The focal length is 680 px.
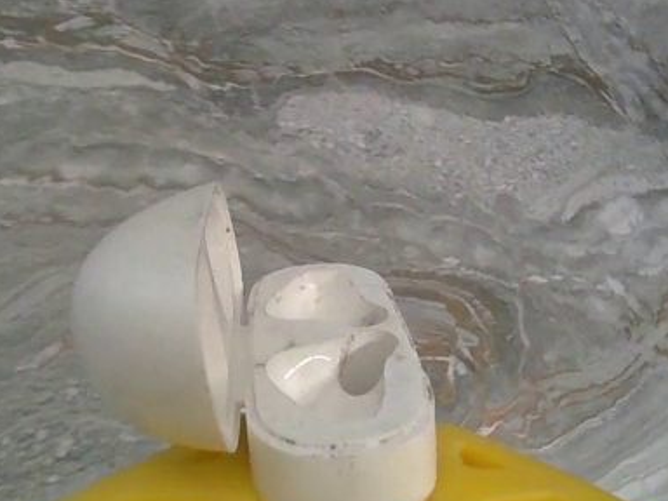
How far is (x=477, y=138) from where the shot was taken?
0.300 meters

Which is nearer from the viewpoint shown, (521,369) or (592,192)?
(521,369)

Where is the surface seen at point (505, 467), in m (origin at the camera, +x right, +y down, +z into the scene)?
(0.019, 0.024, 0.076)

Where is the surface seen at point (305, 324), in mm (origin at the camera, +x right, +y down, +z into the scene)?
(-3, 9, 81)

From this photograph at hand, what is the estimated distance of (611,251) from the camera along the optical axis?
27.8cm

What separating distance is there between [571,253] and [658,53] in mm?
161

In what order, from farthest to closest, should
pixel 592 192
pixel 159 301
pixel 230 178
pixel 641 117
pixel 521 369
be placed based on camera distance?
pixel 641 117, pixel 592 192, pixel 230 178, pixel 521 369, pixel 159 301

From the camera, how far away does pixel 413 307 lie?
24.6 cm

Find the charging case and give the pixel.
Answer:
[336, 447]

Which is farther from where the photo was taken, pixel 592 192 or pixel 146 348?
pixel 592 192

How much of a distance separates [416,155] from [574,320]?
9.1cm

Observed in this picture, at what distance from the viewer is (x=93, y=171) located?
251 mm

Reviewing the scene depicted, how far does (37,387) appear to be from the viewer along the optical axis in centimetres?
20.4

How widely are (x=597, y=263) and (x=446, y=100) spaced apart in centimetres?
9.8

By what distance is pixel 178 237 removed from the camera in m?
0.071

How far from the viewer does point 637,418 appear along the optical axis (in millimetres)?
238

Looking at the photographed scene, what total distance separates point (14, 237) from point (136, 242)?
181 mm

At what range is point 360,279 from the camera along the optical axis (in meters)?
0.086
